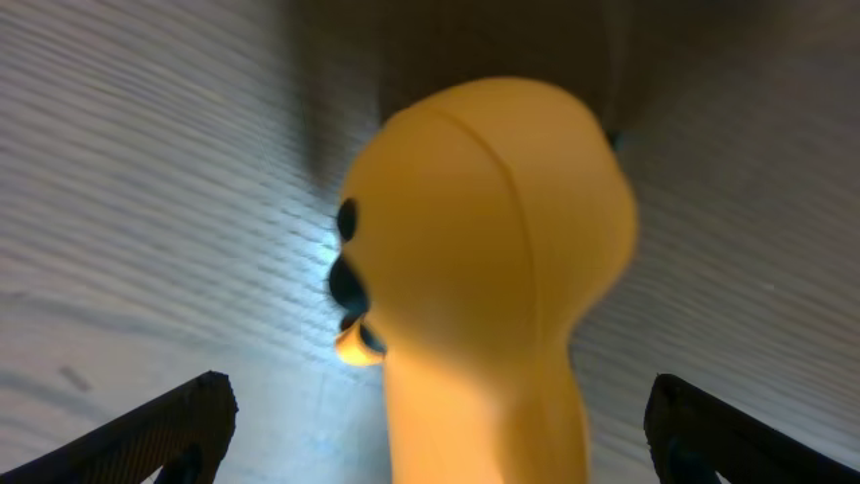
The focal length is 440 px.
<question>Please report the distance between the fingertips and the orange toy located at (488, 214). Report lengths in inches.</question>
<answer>1.8 in</answer>
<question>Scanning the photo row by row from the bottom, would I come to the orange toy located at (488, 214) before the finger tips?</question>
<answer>no</answer>
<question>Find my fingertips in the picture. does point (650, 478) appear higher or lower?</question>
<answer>lower</answer>
